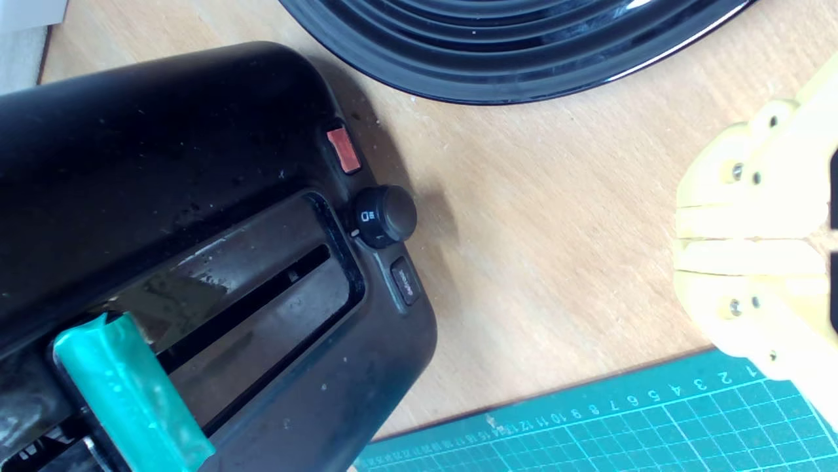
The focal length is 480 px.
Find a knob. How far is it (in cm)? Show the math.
Pixel: (385, 207)
Opposite edges: (357, 222), (415, 208)
Size in pixels = √((415 - 357)² + (222 - 208)²) = 60 px
Physical size ≈ 3.6 cm
Depth = focal length · physical size / size in pixels = 480 · 3.6 / 60 = 28.8 cm
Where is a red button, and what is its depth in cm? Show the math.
Pixel: (338, 136)
Opposite edges: (334, 129), (354, 171)
Size in pixels = √((354 - 334)² + (171 - 129)²) = 47 px
Physical size ≈ 2.6 cm
Depth = focal length · physical size / size in pixels = 480 · 2.6 / 47 = 26.6 cm
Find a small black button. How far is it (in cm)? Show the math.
Pixel: (406, 279)
Opposite edges: (396, 260), (416, 300)
Size in pixels = √((416 - 396)² + (300 - 260)²) = 45 px
Physical size ≈ 3.0 cm
Depth = focal length · physical size / size in pixels = 480 · 3.0 / 45 = 32.0 cm
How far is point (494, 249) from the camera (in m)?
0.322
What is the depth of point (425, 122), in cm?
30.7
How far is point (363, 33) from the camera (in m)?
0.279
